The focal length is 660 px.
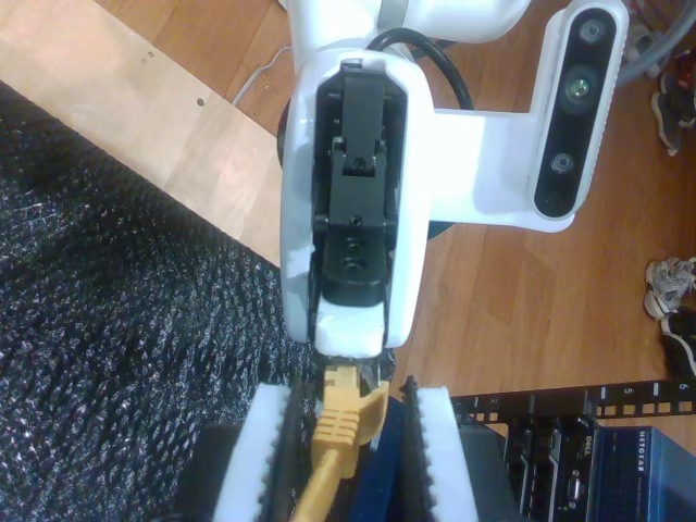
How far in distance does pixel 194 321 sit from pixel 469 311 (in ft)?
6.067

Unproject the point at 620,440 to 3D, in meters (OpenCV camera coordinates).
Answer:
(0.208, 0.143, 0.524)

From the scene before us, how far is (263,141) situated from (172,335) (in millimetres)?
290

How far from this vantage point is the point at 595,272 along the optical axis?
284.3 cm

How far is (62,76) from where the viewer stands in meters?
0.589

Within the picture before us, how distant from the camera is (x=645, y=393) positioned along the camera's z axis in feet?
1.712

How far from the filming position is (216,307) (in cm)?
52.5

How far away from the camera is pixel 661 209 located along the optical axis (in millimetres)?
3341

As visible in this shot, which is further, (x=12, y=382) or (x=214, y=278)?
(x=214, y=278)

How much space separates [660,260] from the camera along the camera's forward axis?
3.221 m

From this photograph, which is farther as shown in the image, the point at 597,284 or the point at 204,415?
the point at 597,284

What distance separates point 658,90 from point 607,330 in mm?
1421

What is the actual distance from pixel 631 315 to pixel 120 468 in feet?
9.409

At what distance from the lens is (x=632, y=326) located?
2958 millimetres

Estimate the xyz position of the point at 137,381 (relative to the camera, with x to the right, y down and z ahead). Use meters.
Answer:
(-0.156, 0.087, 0.475)

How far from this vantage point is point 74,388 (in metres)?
0.448

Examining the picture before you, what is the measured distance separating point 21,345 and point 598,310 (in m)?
2.686

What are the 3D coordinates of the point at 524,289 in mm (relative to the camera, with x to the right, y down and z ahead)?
(636, 118, 2507)

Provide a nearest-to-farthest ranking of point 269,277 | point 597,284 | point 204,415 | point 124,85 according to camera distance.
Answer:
point 204,415 → point 269,277 → point 124,85 → point 597,284

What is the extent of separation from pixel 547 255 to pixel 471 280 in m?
0.490

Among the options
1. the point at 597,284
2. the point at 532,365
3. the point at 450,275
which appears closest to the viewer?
the point at 450,275

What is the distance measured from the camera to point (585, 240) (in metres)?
2.844

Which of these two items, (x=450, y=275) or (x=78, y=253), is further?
(x=450, y=275)
